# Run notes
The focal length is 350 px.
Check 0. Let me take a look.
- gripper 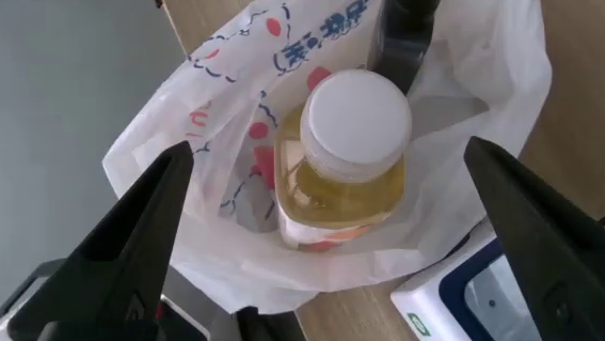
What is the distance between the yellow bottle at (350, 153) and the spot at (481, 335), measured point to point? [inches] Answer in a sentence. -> A string stretched from the yellow bottle at (350, 153) to the spot at (481, 335) would measure 6.1 inches.
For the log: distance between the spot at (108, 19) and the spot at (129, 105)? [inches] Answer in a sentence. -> The real-world distance between the spot at (108, 19) and the spot at (129, 105) is approximately 14.7 inches.
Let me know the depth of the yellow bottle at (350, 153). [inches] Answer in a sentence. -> From where the picture was taken, the yellow bottle at (350, 153) is about 5.9 inches away.
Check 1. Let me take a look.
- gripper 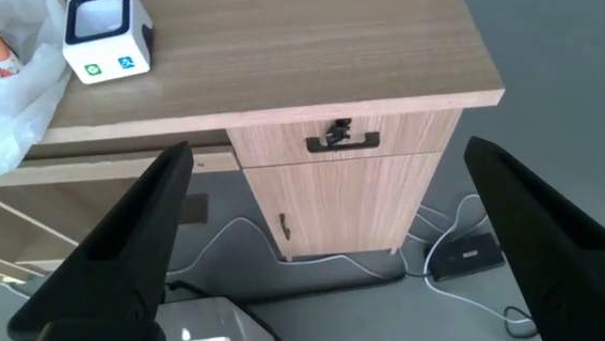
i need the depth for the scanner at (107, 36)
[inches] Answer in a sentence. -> The distance from the camera to the scanner at (107, 36) comes out to 17.0 inches.
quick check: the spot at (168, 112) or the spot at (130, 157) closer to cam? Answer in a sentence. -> Between the spot at (168, 112) and the spot at (130, 157), the one that comes first in depth is the spot at (168, 112).
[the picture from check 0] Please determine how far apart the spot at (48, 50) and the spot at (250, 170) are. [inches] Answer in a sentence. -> A string stretched from the spot at (48, 50) to the spot at (250, 170) would measure 49.1 inches.
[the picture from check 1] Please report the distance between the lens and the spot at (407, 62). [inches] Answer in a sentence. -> The scene depth at the spot at (407, 62) is 18.0 inches.
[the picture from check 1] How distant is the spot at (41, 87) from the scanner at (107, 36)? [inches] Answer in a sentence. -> The distance of the scanner at (107, 36) from the spot at (41, 87) is about 4.3 inches.
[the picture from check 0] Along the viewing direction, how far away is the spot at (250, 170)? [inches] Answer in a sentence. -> The distance from the camera to the spot at (250, 170) is 11.6 inches.
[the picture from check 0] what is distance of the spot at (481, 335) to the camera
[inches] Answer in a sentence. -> Looking through the camera, the spot at (481, 335) is about 8.4 inches away.
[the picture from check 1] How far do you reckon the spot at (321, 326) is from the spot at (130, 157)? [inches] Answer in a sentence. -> As the crow flies, the spot at (321, 326) to the spot at (130, 157) is 27.1 inches.
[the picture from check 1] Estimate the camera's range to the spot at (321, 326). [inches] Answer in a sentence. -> The spot at (321, 326) lies at roughly 37.1 inches from the camera.
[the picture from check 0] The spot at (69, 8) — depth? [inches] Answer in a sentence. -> The scene depth at the spot at (69, 8) is 48.0 inches.
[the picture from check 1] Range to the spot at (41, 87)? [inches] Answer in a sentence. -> The distance between the lens and the spot at (41, 87) is 17.4 inches.
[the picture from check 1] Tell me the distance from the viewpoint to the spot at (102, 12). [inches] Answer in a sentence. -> Measured from the camera, the spot at (102, 12) is 18.0 inches away.
